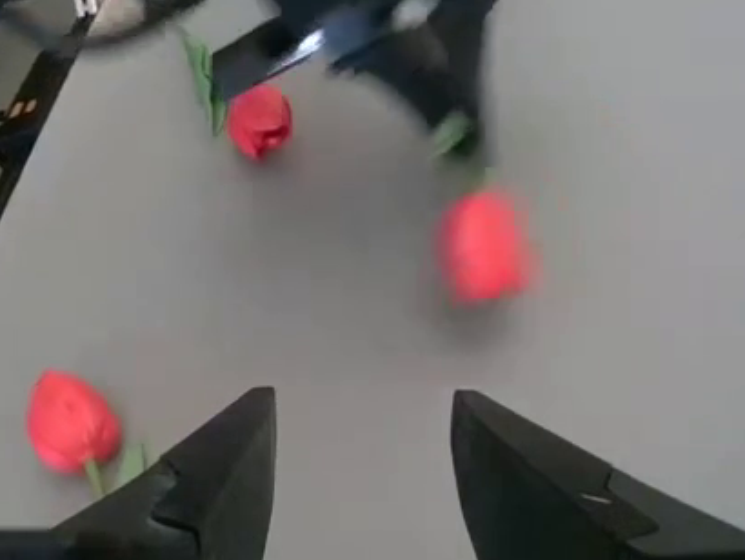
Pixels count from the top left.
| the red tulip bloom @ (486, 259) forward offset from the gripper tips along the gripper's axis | 0.104 meters |
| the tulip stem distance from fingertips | 0.171 meters |
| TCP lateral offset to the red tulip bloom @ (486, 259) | 0.050 meters to the right |
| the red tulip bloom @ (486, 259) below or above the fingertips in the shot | above |
